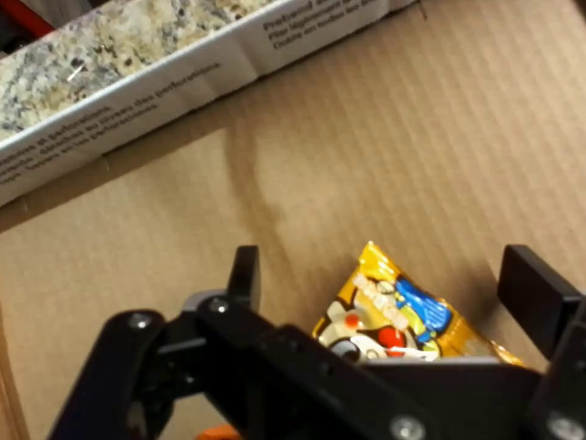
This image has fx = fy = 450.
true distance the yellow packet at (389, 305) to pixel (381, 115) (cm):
7.7
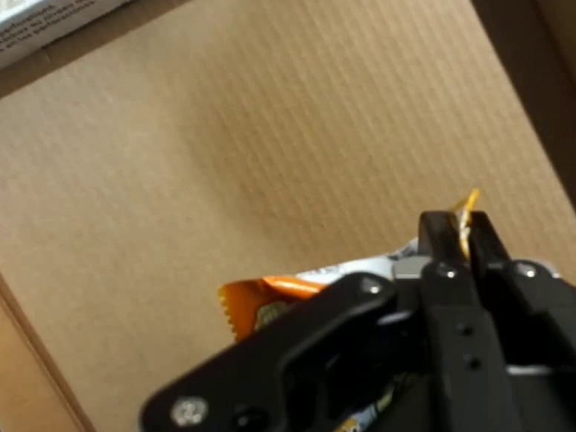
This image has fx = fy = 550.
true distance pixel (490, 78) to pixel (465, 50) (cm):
2.0
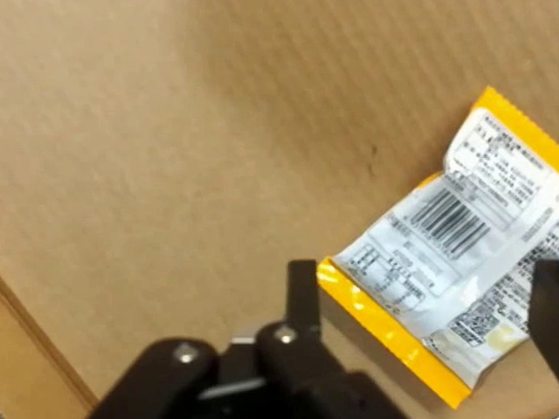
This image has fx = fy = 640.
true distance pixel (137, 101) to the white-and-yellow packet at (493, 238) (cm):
16.0
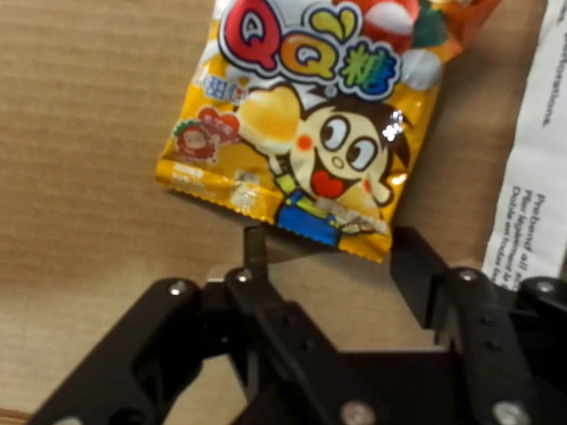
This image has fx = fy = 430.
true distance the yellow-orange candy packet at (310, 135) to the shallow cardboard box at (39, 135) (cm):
10.8
